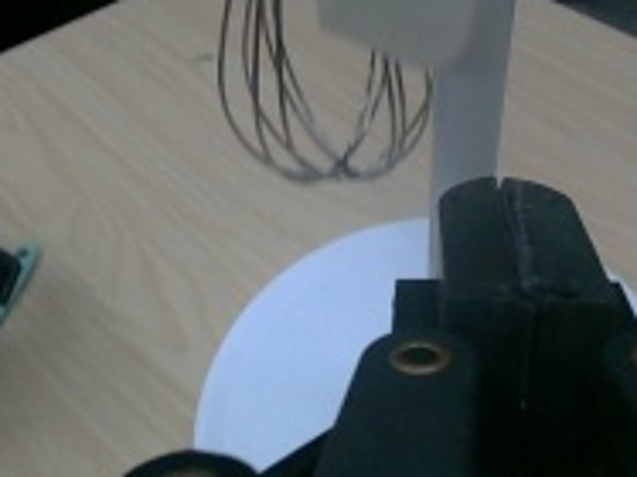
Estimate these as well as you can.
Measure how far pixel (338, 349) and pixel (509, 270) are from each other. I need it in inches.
10.0 inches.
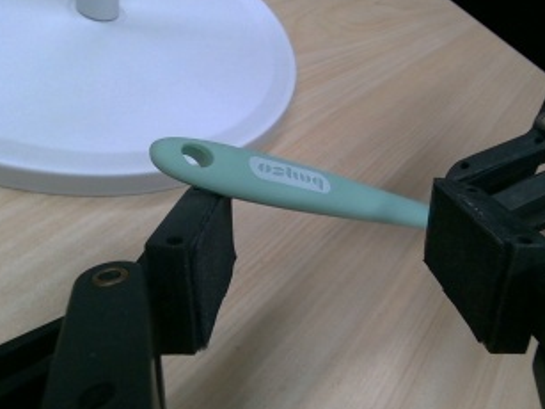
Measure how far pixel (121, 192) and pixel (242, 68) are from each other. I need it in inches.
3.9 inches.
